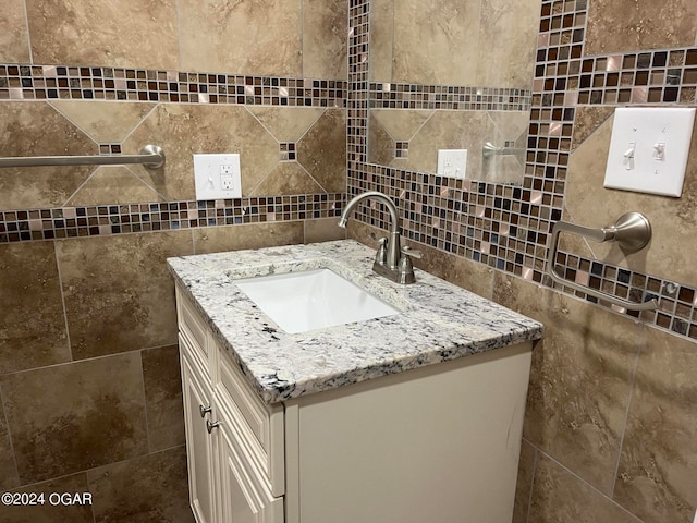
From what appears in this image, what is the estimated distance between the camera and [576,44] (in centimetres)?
89

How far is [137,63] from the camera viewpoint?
133cm

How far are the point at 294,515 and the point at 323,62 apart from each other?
1200 millimetres

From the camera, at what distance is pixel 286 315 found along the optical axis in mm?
1344

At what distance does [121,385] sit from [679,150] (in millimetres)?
1421

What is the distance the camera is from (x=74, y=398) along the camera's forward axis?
1.45m

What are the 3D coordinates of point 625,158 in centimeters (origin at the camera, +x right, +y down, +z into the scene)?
(43, -16, 83)

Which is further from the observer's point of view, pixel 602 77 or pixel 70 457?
pixel 70 457

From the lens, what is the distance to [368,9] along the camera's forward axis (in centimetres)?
147

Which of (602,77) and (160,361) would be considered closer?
(602,77)

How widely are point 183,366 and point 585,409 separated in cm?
101

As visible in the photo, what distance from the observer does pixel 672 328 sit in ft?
2.58

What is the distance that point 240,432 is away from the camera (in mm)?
984

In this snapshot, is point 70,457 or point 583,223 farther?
point 70,457

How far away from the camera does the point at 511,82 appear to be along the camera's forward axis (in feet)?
3.50

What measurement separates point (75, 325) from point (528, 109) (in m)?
1.22

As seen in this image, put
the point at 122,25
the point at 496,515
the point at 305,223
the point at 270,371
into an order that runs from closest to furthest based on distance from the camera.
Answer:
the point at 270,371 → the point at 496,515 → the point at 122,25 → the point at 305,223

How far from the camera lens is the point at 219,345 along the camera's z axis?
3.43ft

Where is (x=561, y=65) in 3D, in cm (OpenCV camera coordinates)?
(37, -34, 92)

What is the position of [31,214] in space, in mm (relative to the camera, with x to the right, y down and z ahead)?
(-774, -116, 1301)

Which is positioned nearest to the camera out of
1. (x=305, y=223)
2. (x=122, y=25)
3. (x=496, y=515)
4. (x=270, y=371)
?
(x=270, y=371)

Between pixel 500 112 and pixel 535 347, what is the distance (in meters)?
0.48

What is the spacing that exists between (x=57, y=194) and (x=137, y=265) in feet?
0.86
